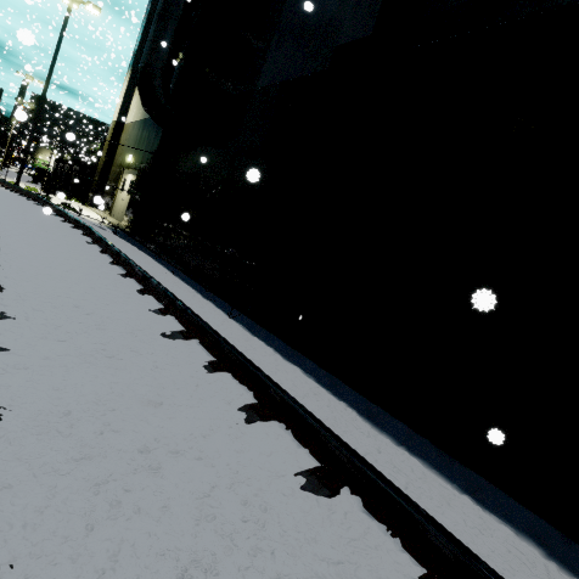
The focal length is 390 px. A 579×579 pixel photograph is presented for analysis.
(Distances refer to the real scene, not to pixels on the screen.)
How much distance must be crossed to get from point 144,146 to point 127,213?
10.3ft

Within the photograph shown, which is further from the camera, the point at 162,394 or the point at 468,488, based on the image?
the point at 468,488

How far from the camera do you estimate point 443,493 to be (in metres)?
2.91

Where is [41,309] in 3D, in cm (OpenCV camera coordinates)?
(-236, 19, 396)

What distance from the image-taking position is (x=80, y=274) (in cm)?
591

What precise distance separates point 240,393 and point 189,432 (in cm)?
84

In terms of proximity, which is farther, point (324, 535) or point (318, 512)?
point (318, 512)

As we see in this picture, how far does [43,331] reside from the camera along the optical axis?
3.47 meters

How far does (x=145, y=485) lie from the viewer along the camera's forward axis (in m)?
2.02

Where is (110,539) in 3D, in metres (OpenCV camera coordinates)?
(-0.70, 0.99, 1.65)

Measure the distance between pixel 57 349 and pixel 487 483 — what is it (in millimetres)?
3746

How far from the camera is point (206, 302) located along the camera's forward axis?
22.9 ft

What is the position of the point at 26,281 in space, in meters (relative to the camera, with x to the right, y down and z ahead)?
(-2.96, -0.10, 4.67)

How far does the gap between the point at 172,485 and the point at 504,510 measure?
2.58 m

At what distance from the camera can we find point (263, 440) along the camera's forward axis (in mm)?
2735

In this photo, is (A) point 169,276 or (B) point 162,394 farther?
(A) point 169,276

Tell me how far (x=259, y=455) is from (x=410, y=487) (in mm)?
1109

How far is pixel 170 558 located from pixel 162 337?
9.31ft

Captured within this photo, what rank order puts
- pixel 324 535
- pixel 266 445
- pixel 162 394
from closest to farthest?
pixel 324 535 → pixel 266 445 → pixel 162 394

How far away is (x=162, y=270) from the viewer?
867cm

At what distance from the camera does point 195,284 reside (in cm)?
891

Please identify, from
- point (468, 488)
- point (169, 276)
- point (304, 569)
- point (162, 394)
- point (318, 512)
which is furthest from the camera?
point (169, 276)

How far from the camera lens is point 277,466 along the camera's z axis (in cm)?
249
